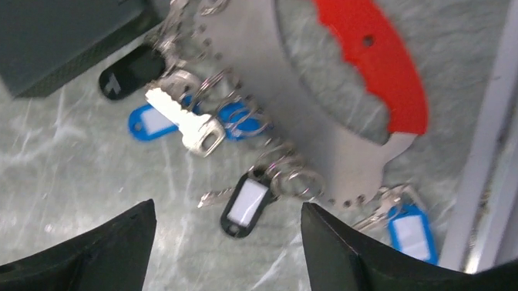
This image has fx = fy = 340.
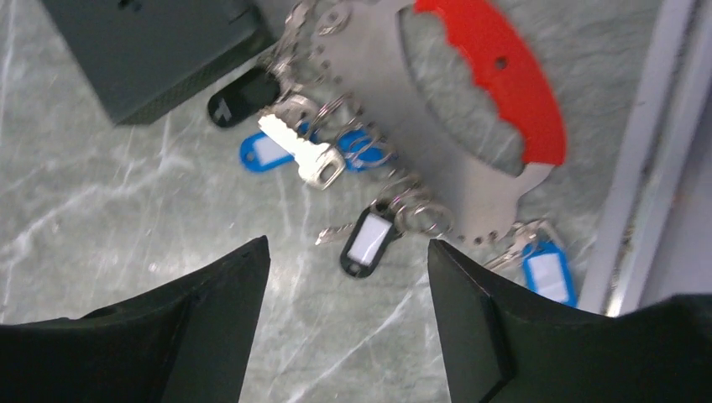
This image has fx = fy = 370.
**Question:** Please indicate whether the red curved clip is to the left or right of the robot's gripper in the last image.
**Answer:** right

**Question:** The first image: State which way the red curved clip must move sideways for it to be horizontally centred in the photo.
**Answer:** left

